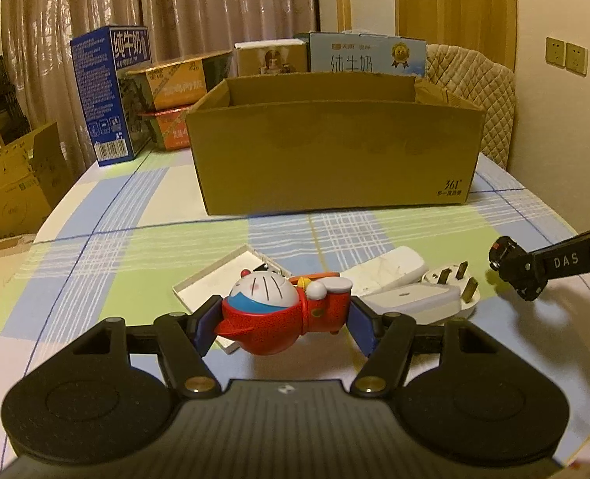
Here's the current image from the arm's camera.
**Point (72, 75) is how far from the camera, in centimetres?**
About 105.4 cm.

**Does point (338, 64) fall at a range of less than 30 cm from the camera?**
No

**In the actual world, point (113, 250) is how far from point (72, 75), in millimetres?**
It comes to 1553 mm.

